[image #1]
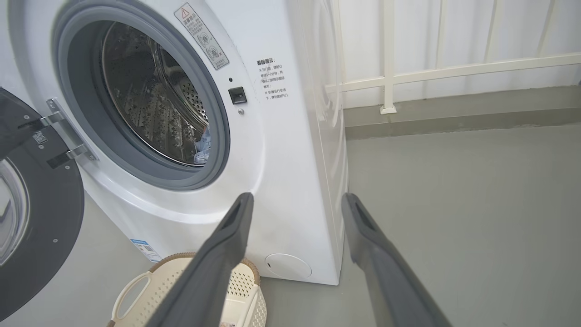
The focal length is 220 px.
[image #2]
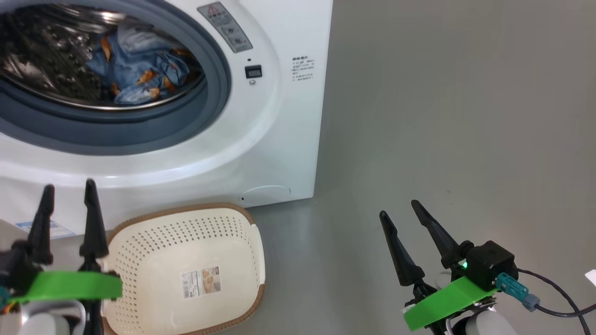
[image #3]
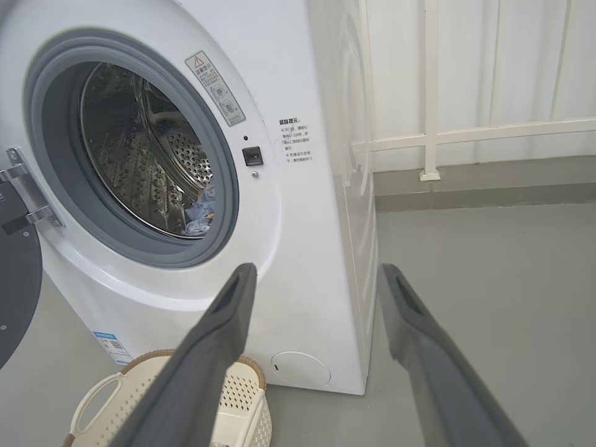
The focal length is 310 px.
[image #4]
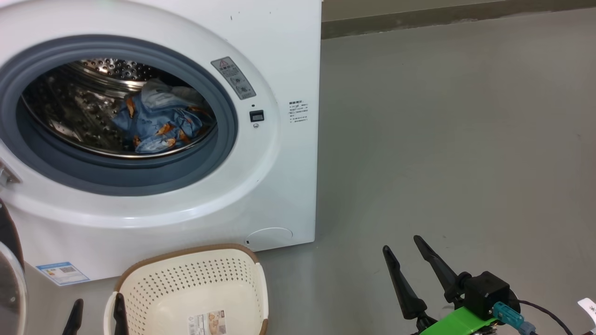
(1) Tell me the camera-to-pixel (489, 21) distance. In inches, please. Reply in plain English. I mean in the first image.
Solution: The depth is 30.8 inches.
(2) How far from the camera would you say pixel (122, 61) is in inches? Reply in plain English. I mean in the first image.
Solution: 20.8 inches.
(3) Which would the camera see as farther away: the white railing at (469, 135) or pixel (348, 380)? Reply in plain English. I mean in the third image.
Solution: The white railing at (469, 135) is farther.
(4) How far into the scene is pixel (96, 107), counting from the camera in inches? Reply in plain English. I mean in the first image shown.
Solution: It's about 17.1 inches away.
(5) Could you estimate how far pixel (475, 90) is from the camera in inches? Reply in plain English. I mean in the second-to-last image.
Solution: Roughly 37.0 inches.
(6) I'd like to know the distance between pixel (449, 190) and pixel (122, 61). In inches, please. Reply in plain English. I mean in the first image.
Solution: About 37.6 inches apart.
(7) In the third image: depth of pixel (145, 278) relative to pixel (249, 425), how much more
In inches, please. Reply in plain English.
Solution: Just about 5.8 inches.
